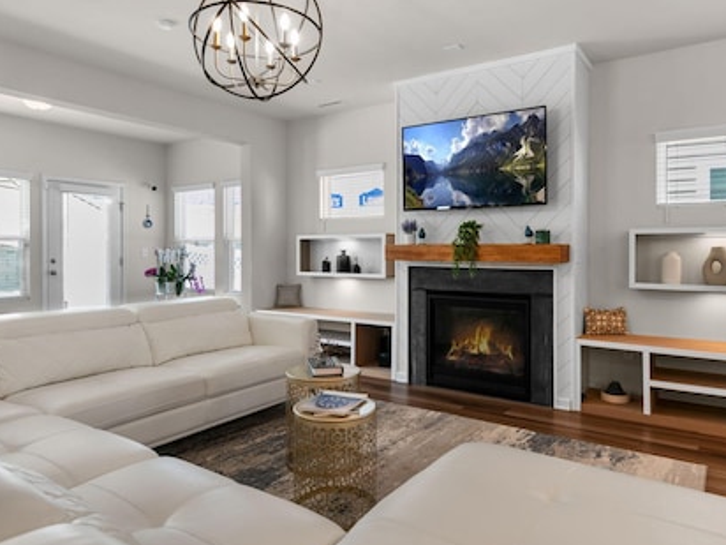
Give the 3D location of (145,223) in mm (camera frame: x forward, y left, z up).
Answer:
(7433, 3089, 718)

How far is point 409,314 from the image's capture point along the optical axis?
4.78 meters

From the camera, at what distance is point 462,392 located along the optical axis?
4.48m

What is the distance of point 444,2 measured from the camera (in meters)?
3.16

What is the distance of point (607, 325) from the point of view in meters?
4.04

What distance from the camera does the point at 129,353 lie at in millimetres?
3448

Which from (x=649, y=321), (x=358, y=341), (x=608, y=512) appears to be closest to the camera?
(x=608, y=512)

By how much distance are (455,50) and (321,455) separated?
312 centimetres

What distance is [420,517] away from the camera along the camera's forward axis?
148 cm

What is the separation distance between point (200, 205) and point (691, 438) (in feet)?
20.7

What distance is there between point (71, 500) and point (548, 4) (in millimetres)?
3481

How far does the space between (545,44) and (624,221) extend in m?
1.56

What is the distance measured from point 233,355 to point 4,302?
4066 mm

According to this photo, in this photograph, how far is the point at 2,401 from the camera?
2.78 meters

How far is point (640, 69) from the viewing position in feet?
13.1

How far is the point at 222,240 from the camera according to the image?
6.94 meters

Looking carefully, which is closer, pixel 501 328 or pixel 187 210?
pixel 501 328

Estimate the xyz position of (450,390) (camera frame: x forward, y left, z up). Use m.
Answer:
(4.53, -0.77, -1.02)

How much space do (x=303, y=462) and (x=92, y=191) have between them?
574cm

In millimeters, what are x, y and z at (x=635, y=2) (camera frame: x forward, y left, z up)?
(3090, -1727, 1710)

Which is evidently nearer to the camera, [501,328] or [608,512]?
[608,512]

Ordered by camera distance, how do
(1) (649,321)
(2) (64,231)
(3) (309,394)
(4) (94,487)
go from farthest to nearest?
1. (2) (64,231)
2. (1) (649,321)
3. (3) (309,394)
4. (4) (94,487)

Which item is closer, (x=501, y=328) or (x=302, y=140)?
(x=501, y=328)
